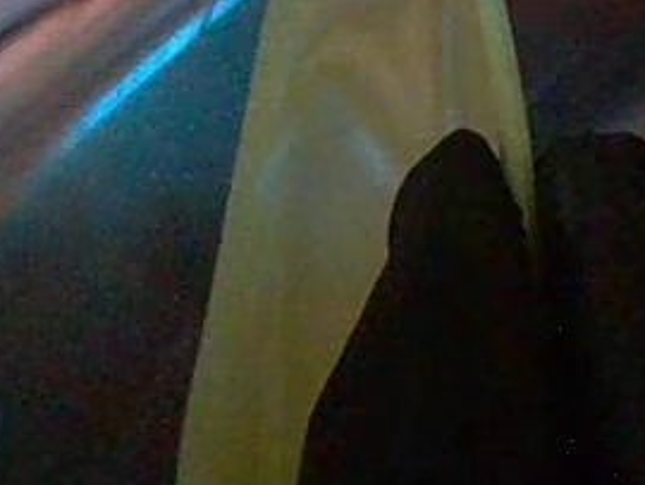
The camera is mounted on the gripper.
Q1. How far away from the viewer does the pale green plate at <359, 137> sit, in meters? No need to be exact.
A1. Somewhere near 0.17 meters.

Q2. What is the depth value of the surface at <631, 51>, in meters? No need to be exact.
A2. Estimated at 0.38 meters.

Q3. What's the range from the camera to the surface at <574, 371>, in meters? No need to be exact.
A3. It's 0.07 meters away.

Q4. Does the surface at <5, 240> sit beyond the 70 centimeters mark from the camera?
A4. Nope

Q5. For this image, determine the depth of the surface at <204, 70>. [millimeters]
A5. Approximately 342 millimeters.

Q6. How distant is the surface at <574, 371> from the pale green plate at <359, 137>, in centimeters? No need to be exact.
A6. Close to 11 centimeters.

